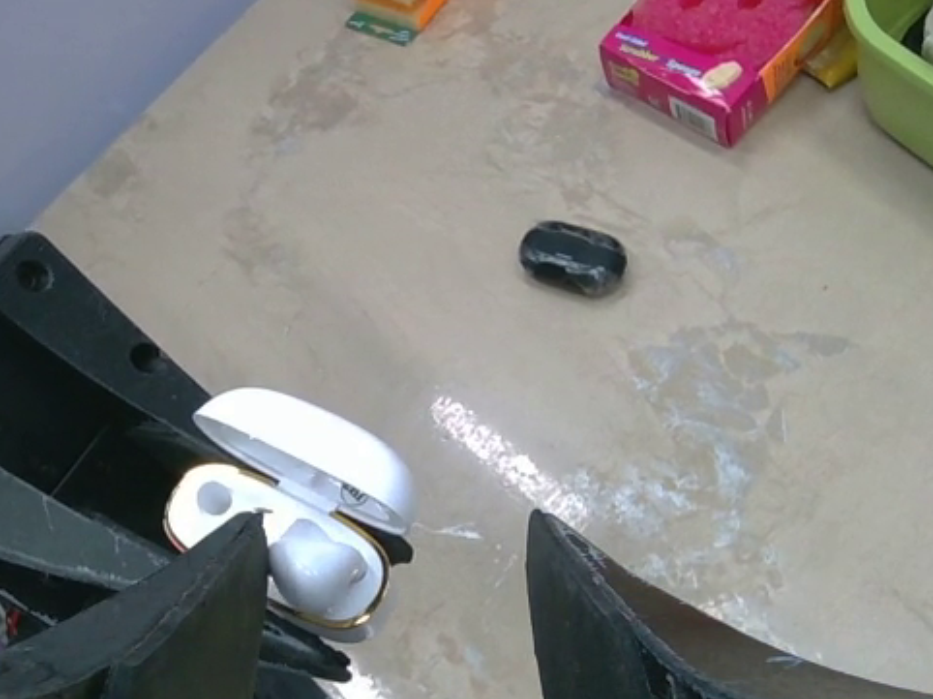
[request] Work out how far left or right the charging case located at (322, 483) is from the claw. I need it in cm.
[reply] 1.6 centimeters left.
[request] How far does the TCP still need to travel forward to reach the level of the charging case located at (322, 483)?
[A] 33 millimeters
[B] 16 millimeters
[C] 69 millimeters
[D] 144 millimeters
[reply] [B] 16 millimeters
